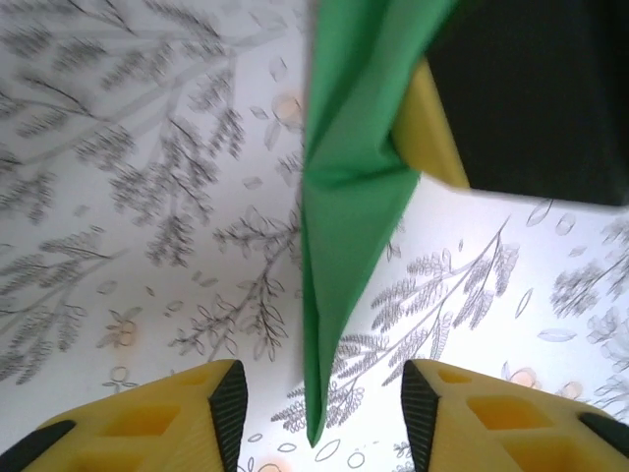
The z-distance from the camera to the point at (142, 295) is 13 cm.
The point at (502, 224) lies at a distance from the point at (28, 278) of about 17 cm.
The point at (461, 194) and the point at (142, 295) sit about 12 cm from each other.
The depth of the point at (396, 124) is 12 cm.
